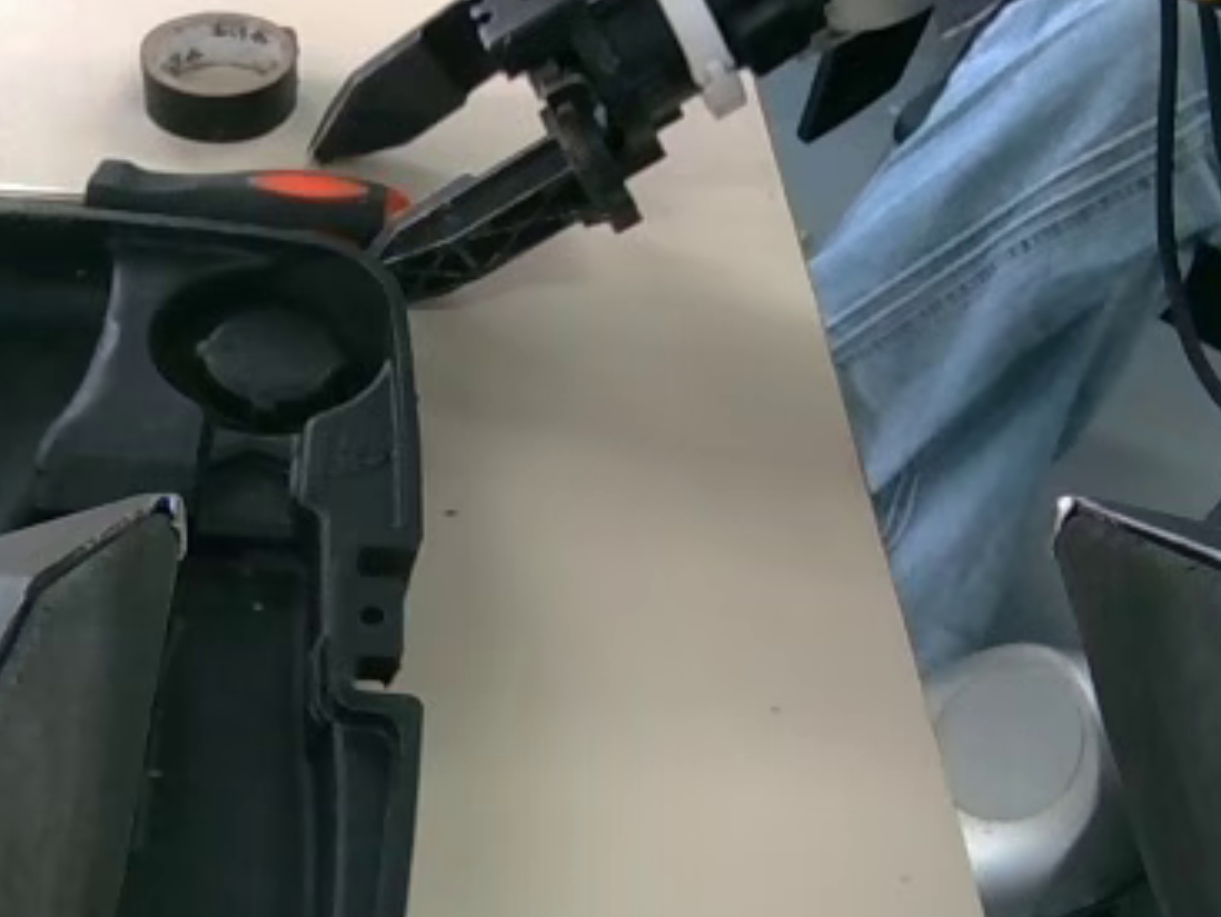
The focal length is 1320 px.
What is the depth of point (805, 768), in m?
0.283
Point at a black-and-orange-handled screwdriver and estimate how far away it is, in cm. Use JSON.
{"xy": [285, 201], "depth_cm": 36.1}
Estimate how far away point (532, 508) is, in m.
0.323
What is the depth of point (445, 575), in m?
0.306
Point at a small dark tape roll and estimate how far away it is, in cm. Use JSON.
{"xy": [225, 85], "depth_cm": 41.3}
